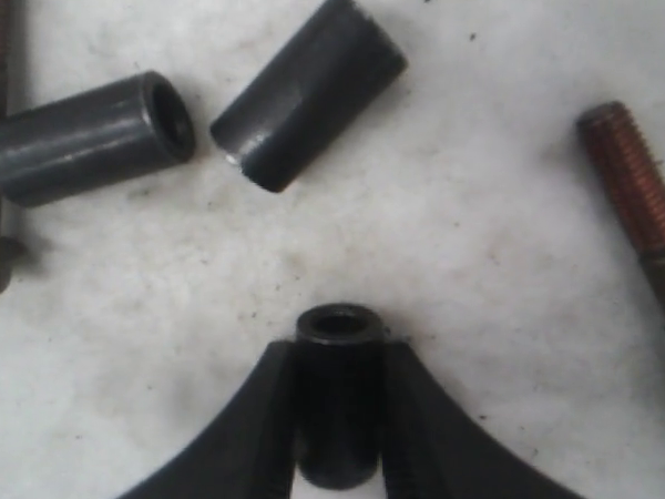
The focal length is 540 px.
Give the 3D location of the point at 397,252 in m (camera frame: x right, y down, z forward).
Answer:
(0.014, 0.001, 0.114)

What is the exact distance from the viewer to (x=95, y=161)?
0.097m

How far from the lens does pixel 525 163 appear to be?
0.350 feet

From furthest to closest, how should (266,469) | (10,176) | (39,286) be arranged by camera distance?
(39,286), (10,176), (266,469)

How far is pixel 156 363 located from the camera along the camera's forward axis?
0.416ft

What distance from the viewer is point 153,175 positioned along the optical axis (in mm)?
113

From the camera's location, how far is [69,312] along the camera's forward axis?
0.124m

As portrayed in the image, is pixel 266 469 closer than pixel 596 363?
Yes

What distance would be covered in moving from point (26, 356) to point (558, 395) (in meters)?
0.121

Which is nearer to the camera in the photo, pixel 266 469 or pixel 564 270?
pixel 266 469

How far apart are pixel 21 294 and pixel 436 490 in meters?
0.101

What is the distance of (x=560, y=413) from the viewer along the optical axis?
123 millimetres

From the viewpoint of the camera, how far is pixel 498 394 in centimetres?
12.2

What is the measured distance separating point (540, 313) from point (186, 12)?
3.67 inches

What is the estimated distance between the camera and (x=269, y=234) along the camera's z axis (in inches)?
4.54

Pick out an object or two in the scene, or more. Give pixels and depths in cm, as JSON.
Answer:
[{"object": "held sleeve", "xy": [338, 409], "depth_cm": 10.5}]

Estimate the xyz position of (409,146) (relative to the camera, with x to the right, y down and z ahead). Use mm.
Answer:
(15, -20, 107)

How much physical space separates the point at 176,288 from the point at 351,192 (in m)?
0.044
